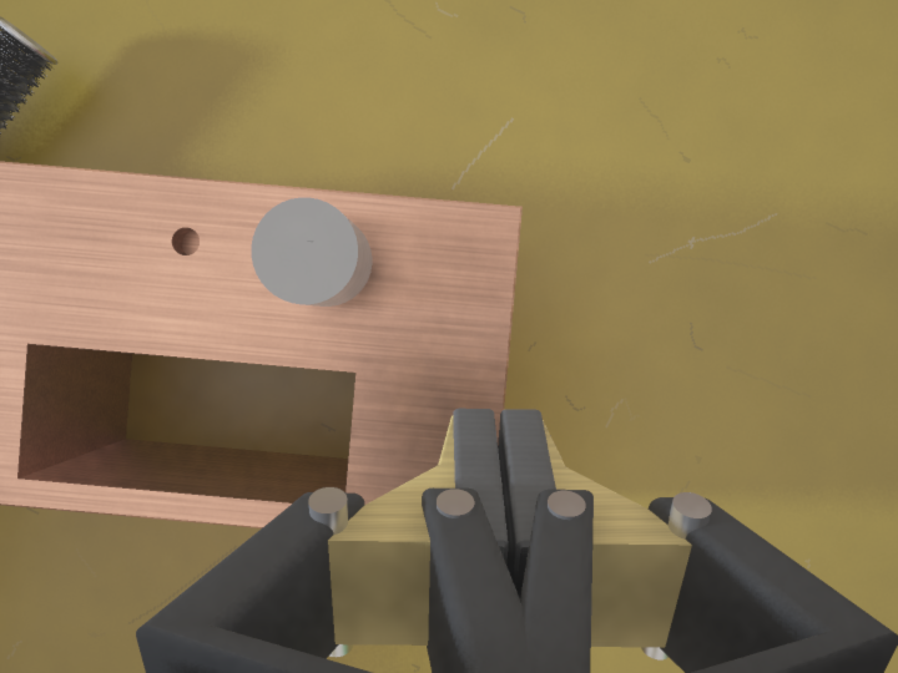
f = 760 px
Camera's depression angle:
88 degrees
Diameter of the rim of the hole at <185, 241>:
0.007 m
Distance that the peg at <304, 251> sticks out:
0.026 m
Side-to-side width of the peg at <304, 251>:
0.022 m
